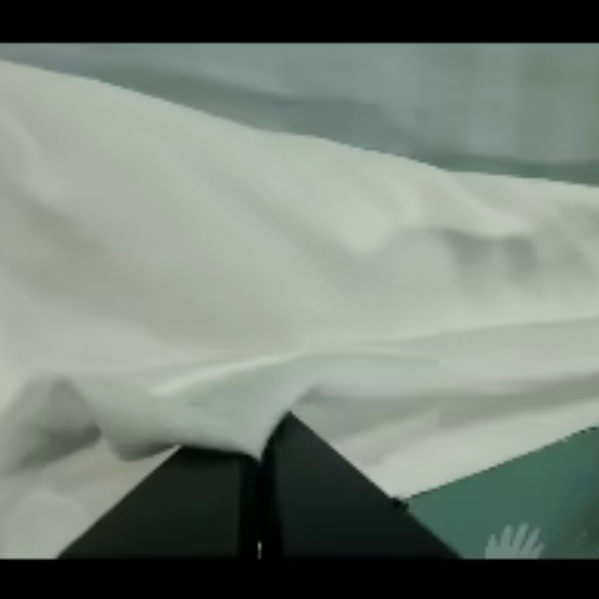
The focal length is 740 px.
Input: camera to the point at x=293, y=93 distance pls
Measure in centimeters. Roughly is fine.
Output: Approx. 29 centimeters
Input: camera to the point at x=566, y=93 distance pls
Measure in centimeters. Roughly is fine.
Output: Approx. 41 centimeters
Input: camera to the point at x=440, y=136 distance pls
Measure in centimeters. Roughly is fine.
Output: Approx. 35 centimeters
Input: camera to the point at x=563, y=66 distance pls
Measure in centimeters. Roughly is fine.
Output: Approx. 41 centimeters
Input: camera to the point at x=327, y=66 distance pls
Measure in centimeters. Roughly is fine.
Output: Approx. 29 centimeters
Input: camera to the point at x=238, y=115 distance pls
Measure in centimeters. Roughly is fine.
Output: Approx. 27 centimeters
